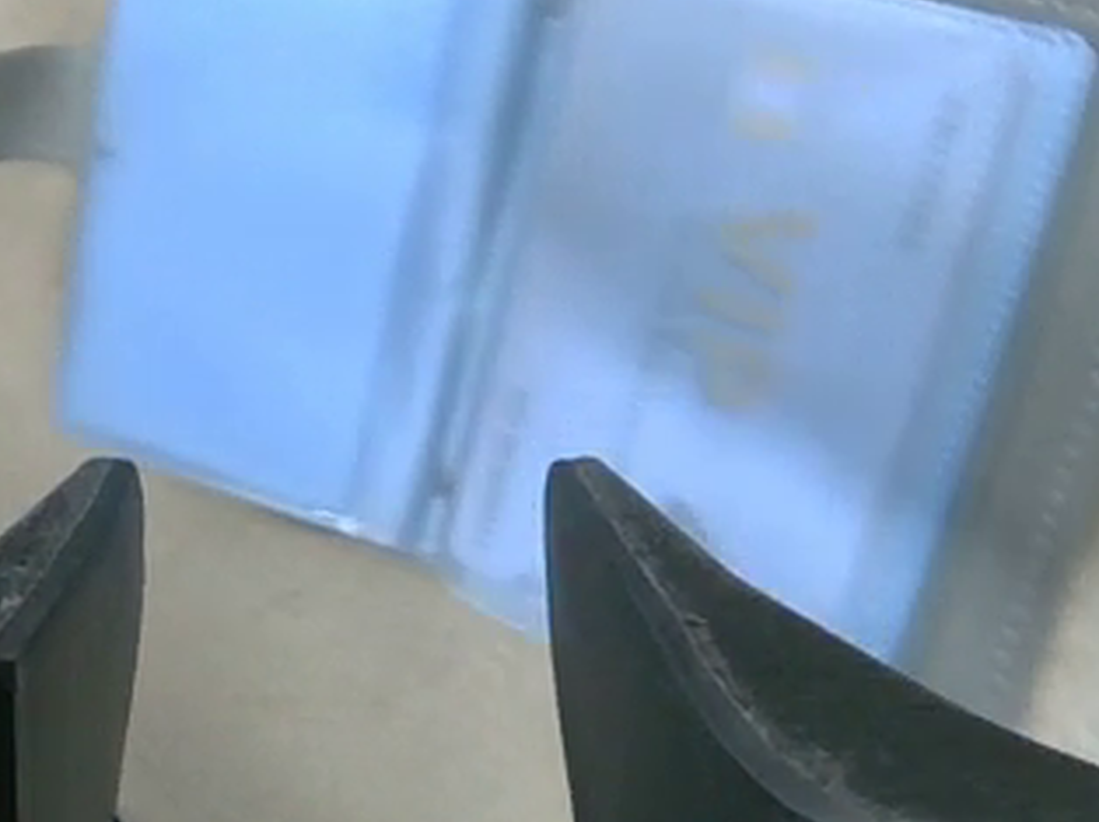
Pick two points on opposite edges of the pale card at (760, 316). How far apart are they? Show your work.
Actual span ~ 6.3 cm
Edge pixels: (506, 260), (991, 368)
Span in pixels = sqrt((991 - 506)**2 + (368 - 260)**2) = 497 px
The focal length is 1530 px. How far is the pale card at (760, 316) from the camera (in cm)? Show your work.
Depth = focal length * actual span / span in pixels = 1530 * 6.3 / 497 = 19.4 cm
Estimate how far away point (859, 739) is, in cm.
8.0
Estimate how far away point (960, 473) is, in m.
0.182
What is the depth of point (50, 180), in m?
0.276
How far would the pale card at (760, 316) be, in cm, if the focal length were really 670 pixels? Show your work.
Depth = focal length * actual span / span in pixels = 670 * 6.3 / 497 = 8.5 cm
